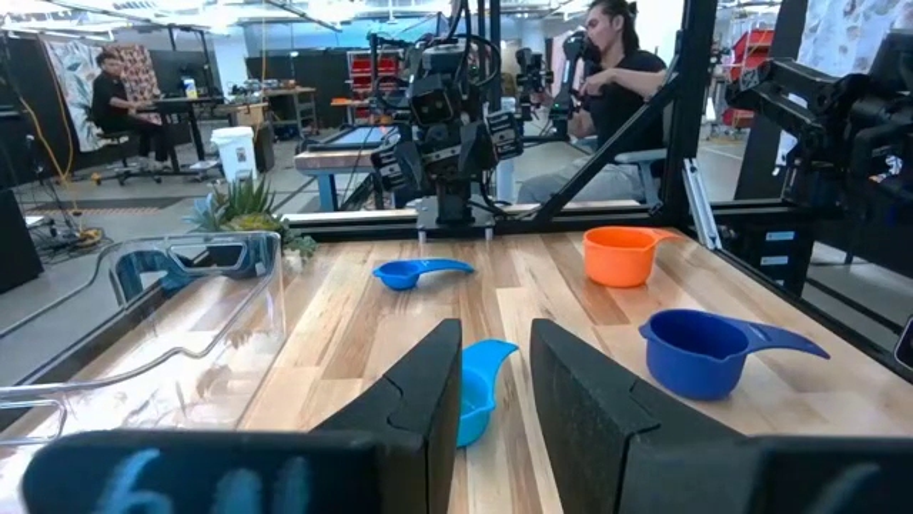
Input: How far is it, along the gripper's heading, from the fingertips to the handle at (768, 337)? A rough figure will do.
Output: about 223 mm
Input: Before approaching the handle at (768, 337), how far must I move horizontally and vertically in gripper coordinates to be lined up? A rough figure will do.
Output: right by 232 mm / down by 124 mm
